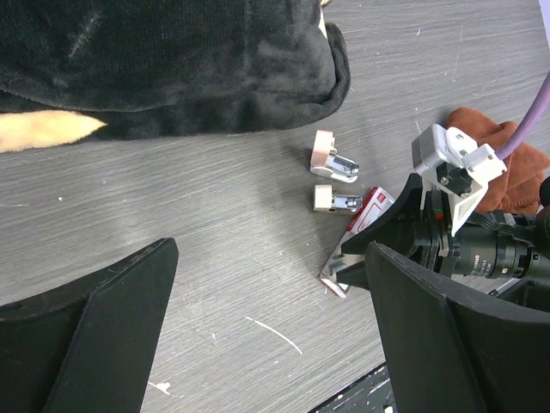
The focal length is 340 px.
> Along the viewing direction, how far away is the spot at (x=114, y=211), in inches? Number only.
12
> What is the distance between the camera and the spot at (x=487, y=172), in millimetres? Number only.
225
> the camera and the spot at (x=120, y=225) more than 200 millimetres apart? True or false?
true
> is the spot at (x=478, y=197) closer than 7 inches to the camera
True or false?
false
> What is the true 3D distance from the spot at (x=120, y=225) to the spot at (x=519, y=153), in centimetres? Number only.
50
